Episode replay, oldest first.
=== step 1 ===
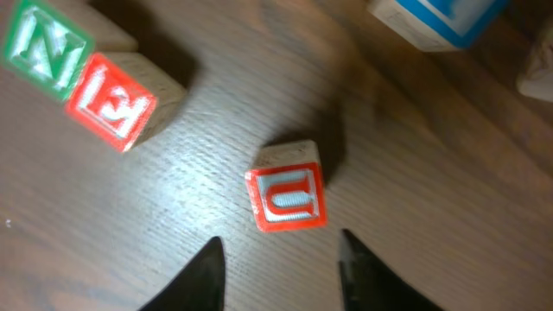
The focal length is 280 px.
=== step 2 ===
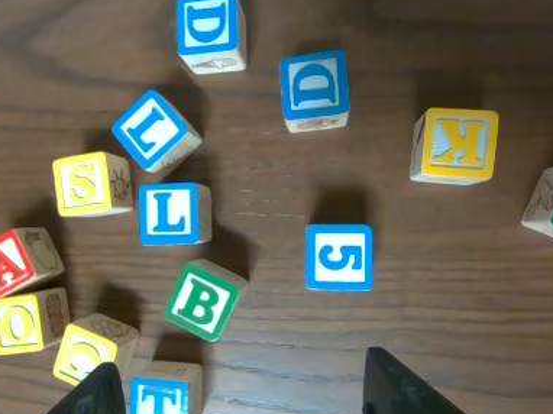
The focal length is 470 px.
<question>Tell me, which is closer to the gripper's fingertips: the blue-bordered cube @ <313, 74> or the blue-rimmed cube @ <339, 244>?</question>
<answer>The blue-rimmed cube</answer>
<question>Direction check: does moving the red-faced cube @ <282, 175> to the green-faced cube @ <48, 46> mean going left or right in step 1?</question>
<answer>Left</answer>
